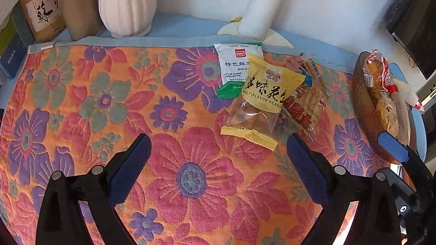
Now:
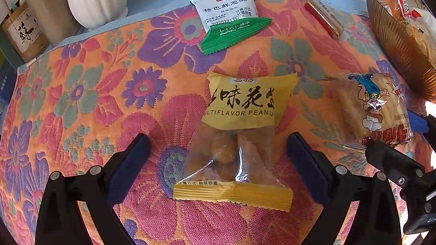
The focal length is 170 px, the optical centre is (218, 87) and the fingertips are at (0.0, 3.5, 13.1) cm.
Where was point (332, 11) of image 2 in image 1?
[321, 71]
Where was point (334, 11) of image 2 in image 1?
[323, 70]
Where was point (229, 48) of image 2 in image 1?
[236, 97]
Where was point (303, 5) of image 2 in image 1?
[299, 67]
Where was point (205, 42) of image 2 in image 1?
[220, 90]
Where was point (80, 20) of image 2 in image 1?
[108, 25]
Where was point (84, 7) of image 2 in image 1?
[115, 15]
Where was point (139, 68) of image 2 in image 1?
[164, 95]
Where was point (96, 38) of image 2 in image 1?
[123, 50]
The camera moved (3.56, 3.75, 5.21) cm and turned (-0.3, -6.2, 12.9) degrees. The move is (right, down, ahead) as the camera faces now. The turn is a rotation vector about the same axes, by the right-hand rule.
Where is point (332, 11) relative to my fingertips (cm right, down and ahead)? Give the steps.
In image 1: (321, 71)
Lens distortion: too large to triangulate
Depth: about 19.9 cm
Right of the camera: about 17.7 cm
Down from the camera: about -11.7 cm
From the fingertips = (right, down, depth) - fingertips = (17.7, -11.7, 19.9) - (0.0, 3.5, 13.1) = (17.7, -15.2, 6.8) cm
Would the fingertips close on that exact spot? no
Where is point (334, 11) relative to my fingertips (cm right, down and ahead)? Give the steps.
In image 1: (323, 70)
Lens distortion: too large to triangulate
Depth: about 20.1 cm
Right of the camera: about 18.3 cm
Down from the camera: about -12.0 cm
From the fingertips = (right, down, depth) - fingertips = (18.3, -12.0, 20.1) - (0.0, 3.5, 13.1) = (18.3, -15.5, 7.0) cm
Would the fingertips close on that exact spot? no
